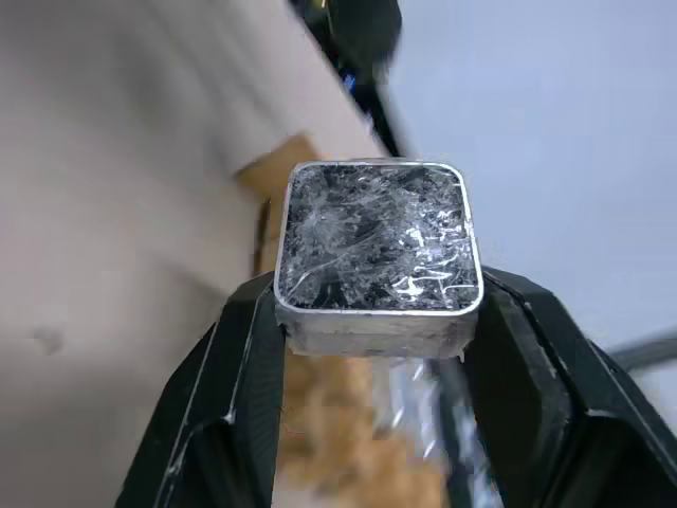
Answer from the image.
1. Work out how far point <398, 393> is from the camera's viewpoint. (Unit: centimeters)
22.3 centimeters
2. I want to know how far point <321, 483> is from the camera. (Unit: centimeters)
17.3 centimeters
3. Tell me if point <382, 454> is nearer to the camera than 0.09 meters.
no
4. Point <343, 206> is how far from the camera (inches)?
3.8 inches
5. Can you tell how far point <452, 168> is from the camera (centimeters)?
10.0 centimeters
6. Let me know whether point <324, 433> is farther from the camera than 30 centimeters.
no
